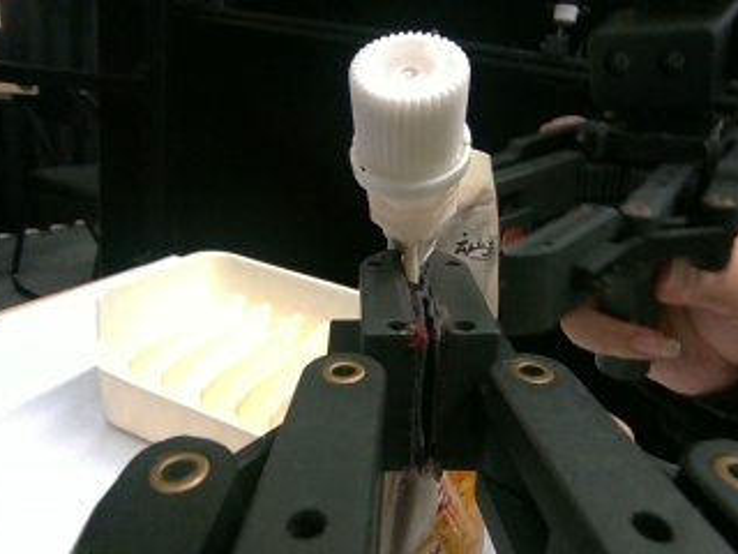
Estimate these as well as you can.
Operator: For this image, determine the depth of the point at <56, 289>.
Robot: 173.6 cm
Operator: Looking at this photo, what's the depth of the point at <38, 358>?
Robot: 38.9 cm
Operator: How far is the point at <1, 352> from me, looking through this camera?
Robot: 38.9 cm
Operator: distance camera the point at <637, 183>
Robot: 18.5 cm
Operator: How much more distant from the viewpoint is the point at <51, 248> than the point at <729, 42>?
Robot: 187.6 cm
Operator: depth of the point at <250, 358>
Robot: 33.0 cm
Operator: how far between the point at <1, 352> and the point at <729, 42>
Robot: 49.0 cm
